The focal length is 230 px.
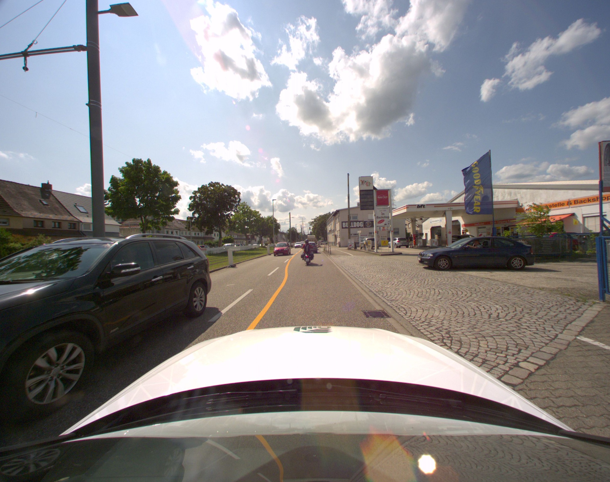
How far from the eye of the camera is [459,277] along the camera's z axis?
308 inches

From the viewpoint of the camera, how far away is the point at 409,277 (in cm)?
831

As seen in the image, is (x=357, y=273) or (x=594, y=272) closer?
(x=594, y=272)

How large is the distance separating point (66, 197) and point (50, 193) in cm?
216

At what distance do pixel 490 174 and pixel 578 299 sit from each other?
10210 mm

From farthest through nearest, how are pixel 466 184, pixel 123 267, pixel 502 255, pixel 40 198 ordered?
pixel 40 198, pixel 466 184, pixel 502 255, pixel 123 267

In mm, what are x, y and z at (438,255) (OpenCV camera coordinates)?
(5496, 645, 9733)

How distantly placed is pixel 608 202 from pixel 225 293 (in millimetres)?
27537

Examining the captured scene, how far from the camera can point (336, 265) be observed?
14235mm

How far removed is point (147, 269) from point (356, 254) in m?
19.8

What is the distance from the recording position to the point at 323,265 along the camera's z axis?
14048 mm

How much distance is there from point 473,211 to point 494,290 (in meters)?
9.26

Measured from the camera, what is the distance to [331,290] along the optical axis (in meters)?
7.10

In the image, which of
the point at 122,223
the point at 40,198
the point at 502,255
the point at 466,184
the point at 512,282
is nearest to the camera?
the point at 512,282

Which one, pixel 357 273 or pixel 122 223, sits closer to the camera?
pixel 357 273

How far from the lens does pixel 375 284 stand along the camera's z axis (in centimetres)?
759

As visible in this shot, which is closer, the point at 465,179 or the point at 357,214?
the point at 465,179

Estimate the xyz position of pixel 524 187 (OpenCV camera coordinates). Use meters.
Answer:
(22.54, -5.39, 23.86)

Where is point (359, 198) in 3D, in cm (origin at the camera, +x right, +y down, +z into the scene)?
(487, -396, 2198)

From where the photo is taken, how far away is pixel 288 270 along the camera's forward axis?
1213cm

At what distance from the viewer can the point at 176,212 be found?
82.1 feet

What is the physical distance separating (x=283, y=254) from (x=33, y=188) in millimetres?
35963

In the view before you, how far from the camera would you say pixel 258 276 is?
10.3m
